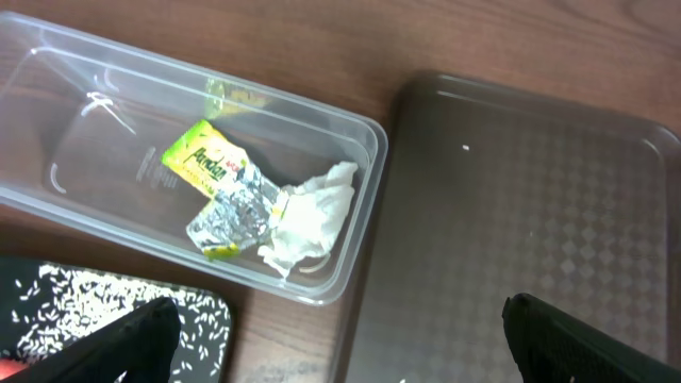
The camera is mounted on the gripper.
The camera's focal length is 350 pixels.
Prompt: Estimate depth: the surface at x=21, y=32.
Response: Approx. 10.6 inches

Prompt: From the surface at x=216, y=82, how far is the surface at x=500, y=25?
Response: Approx. 12.5 inches

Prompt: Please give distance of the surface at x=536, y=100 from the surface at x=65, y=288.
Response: Approx. 19.0 inches

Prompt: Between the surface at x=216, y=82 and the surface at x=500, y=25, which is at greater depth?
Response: The surface at x=500, y=25

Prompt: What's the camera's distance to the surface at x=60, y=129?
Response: Approx. 13.4 inches

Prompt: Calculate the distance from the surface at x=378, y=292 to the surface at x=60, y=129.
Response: Approx. 13.8 inches

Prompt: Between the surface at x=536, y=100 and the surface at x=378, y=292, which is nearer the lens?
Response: The surface at x=378, y=292

